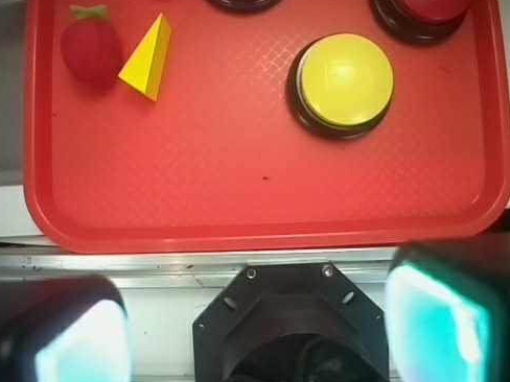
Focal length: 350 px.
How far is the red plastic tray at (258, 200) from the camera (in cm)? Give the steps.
Actual size ≈ 41.0 cm
Opposite edges: (25, 85), (506, 85)
Size in the image = 506 - 25 = 481 px
Distance from the camera = focal length · actual size / size in the image = 350 · 41.0 / 481 = 29.8 cm
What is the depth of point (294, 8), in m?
0.30
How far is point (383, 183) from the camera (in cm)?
29.4
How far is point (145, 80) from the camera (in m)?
0.26
